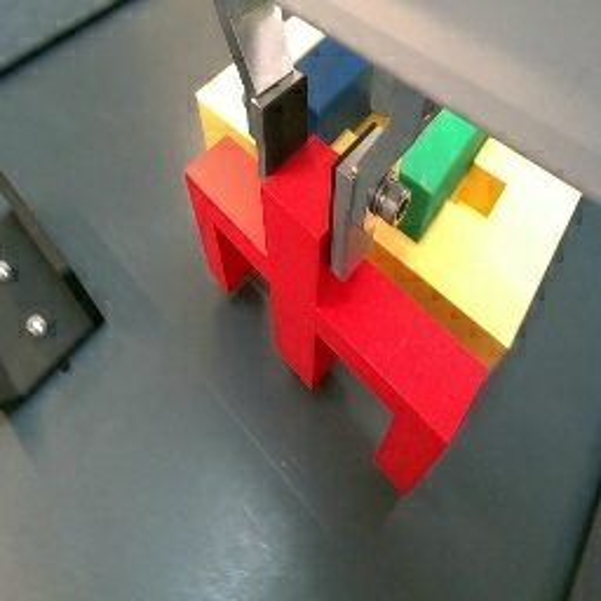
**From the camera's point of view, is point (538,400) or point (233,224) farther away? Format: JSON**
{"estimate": "point (538,400)"}

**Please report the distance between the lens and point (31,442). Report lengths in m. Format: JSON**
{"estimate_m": 0.216}

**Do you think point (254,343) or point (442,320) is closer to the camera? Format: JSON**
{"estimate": "point (442,320)"}

